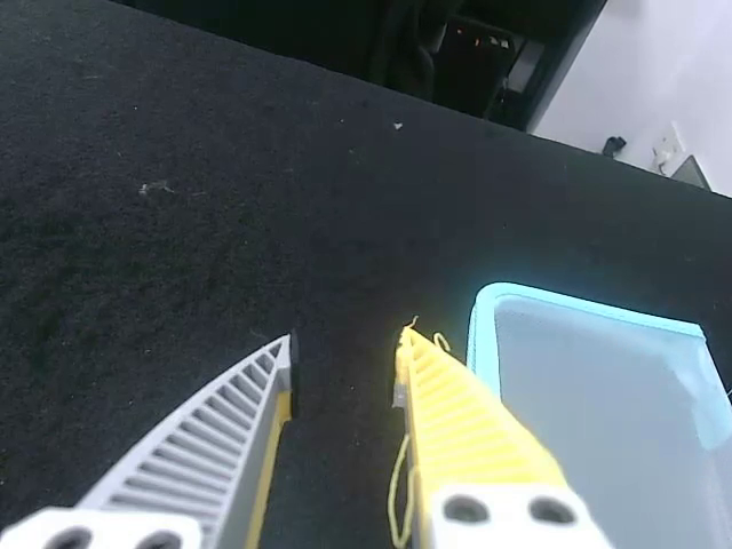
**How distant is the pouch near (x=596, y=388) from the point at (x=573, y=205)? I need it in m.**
About 0.170m

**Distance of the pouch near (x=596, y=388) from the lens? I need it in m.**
About 0.245m

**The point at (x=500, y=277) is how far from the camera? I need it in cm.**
About 30.7cm

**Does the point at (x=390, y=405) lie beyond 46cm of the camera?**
No

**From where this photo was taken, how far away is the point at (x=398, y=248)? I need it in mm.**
About 303mm

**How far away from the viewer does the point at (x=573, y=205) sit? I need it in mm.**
About 374mm

